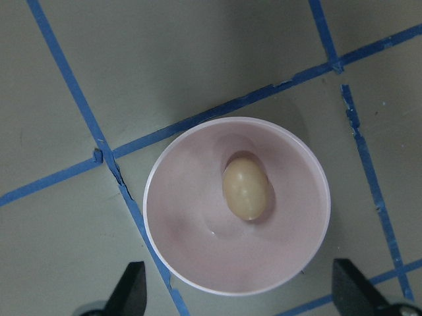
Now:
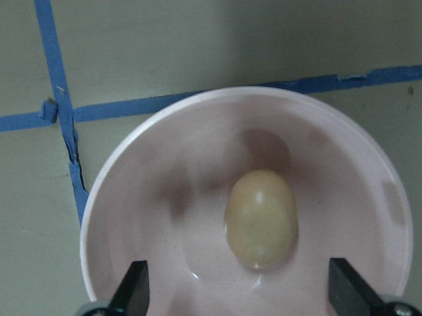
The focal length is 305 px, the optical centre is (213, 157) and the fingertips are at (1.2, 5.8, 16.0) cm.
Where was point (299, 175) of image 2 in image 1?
[263, 155]
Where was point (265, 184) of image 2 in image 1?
[241, 167]
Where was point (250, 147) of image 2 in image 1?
[228, 146]
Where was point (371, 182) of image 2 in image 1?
[302, 155]
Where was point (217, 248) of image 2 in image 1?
[226, 215]
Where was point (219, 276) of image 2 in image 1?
[232, 232]
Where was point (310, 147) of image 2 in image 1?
[262, 137]
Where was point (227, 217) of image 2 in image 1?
[225, 194]
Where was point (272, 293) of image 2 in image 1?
[267, 233]
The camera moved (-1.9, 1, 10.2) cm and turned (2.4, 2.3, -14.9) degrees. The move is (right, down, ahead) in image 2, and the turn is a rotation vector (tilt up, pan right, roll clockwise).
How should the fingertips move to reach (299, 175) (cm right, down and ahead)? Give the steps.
Match in image 1: (263, 155)
Lens distortion: small
With the camera's turn undone = (263, 155) rotated by (-2.4, -2.3, 14.9) degrees = (248, 179)
Disparity in x = 248 − 299 = -51 px
Pixels from centre = 248 − 213 = 35 px
Depth = (focal length × move right − pixels from centre × move ahead) ÷ disparity = (305 × (-1.9) − 35 × 10.2) ÷ (-51) = (-579.5 − 357) ÷ (-51) = -936.5 ÷ (-51) = 18.4 cm
Right of the camera = (x − centre x) × depth ÷ focal length = (299 − 213) × 18.4 ÷ 305 = 5.2 cm
Down from the camera = (y − centre y) × depth ÷ focal length = (175 − 157) × 18.4 ÷ 305 = 1.1 cm
From the fingertips = (right, down, depth) − fingertips = (5.2, 1.1, 18.4) − (1.2, 5.8, 16.0) = (4.0, -4.7, 2.4) cm
Between the fingers? no
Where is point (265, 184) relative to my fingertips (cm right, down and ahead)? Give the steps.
Match in image 1: (241, 167)
Lens distortion: small
With the camera's turn undone = (241, 167) rotated by (-2.4, -2.3, 14.9) degrees = (224, 185)
Disparity in x = 224 − 265 = -41 px
Pixels from centre = 224 − 213 = 11 px
Depth = (focal length × move right − pixels from centre × move ahead) ÷ disparity = (305 × (-1.9) − 11 × 10.2) ÷ (-41) = (-579.5 − 112.2) ÷ (-41) = -691.7 ÷ (-41) = 16.9 cm
Right of the camera = (x − centre x) × depth ÷ focal length = (265 − 213) × 16.9 ÷ 305 = 2.9 cm
Down from the camera = (y − centre y) × depth ÷ focal length = (184 − 157) × 16.9 ÷ 305 = 1.5 cm
From the fingertips = (right, down, depth) − fingertips = (2.9, 1.5, 16.9) − (1.2, 5.8, 16.0) = (1.7, -4.3, 0.9) cm
Between the fingers? no
